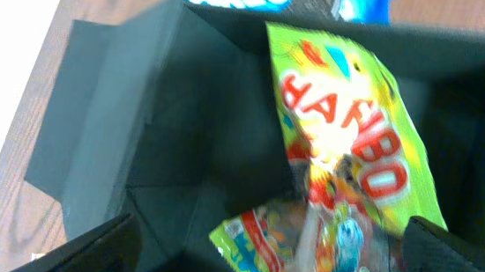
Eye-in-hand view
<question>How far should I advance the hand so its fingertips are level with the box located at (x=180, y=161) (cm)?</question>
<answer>10.2 centimeters</answer>
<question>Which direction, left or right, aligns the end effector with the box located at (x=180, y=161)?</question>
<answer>Left</answer>
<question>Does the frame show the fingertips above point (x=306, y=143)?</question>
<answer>No</answer>
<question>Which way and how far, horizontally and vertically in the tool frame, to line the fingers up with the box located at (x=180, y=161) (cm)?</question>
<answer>6.2 centimeters to the left; 3.7 centimeters down</answer>
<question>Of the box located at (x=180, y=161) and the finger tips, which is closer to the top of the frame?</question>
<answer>The box located at (x=180, y=161)</answer>
